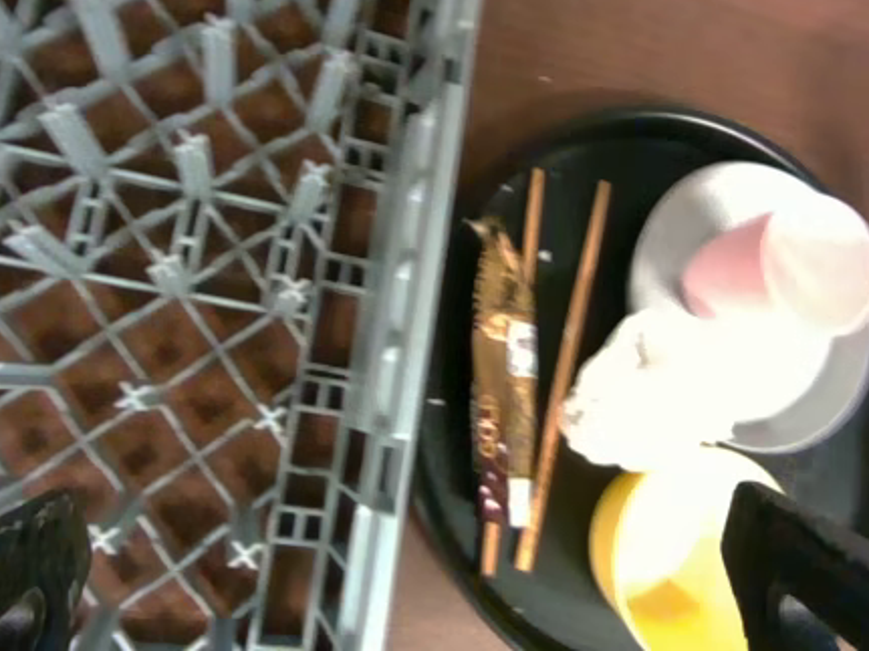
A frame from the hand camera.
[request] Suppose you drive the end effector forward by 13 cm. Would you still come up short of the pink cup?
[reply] Yes
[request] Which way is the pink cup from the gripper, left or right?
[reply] Right
